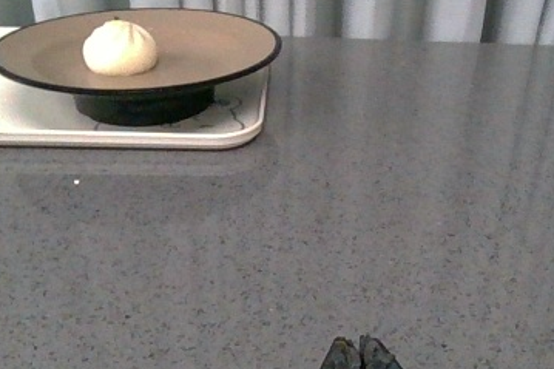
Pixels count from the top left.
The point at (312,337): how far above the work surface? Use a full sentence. The point at (312,337) is 0.0 cm above the work surface.
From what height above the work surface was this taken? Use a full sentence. The camera is 19.2 cm above the work surface.
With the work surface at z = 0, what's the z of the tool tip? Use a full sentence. The fingertips are 12.0 cm off the work surface.
